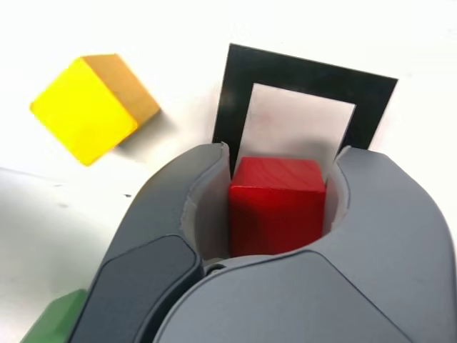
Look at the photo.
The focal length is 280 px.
**What is the position of the black strip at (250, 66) in cm, measured from the camera along the axes x right, y up, z backward?**
[1.4, 6.0, -15.7]

